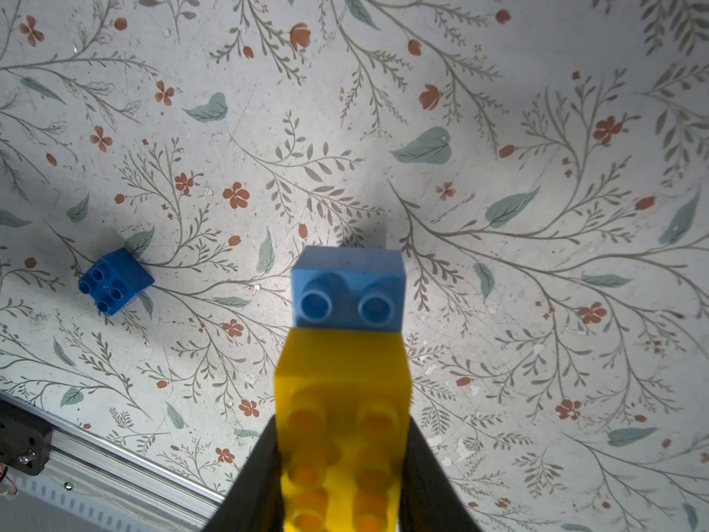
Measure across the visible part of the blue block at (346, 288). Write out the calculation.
True size ≈ 3.2 cm
Edge pixels: (292, 286), (405, 291)
Size in the image = √((405 − 292)² + (291 − 286)²) = 113 px
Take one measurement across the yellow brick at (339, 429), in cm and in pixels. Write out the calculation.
True size ≈ 3.1 cm
Edge pixels: (277, 429), (407, 429)
Size in the image = 407 − 277 = 130 px
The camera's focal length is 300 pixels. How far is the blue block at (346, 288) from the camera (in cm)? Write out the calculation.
Depth = focal length × true size ÷ size in the image = 300 × 3.2 ÷ 113 = 8.5 cm
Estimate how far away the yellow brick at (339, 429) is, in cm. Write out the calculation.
Depth = focal length × true size ÷ size in the image = 300 × 3.1 ÷ 130 = 7.2 cm
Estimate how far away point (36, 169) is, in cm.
20.3
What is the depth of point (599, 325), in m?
0.198
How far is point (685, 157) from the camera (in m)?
0.162
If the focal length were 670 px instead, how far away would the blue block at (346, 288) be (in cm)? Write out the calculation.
Depth = focal length × true size ÷ size in the image = 670 × 3.2 ÷ 113 = 19.0 cm
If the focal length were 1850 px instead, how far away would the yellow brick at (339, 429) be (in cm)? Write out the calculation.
Depth = focal length × true size ÷ size in the image = 1850 × 3.1 ÷ 130 = 44.1 cm
